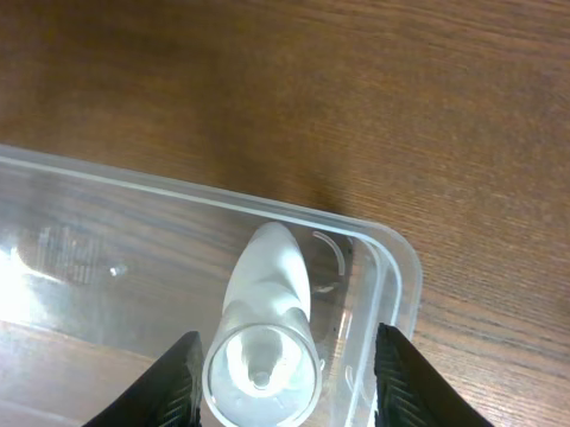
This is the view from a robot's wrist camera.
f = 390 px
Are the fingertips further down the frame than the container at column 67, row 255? Yes.
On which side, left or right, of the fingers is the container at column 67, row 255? Left.
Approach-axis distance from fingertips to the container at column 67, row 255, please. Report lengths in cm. About 15.2cm.
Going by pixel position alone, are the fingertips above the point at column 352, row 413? Yes.
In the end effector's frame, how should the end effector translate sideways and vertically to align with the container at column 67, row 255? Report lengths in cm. Left 14.1cm; down 6.4cm.
